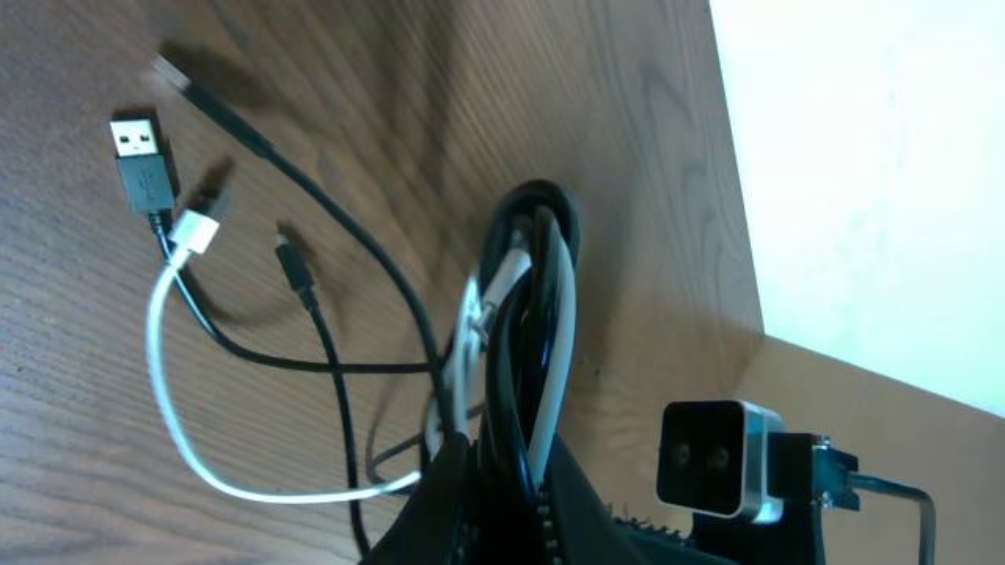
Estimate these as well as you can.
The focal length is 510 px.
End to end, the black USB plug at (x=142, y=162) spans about 3.4 cm.
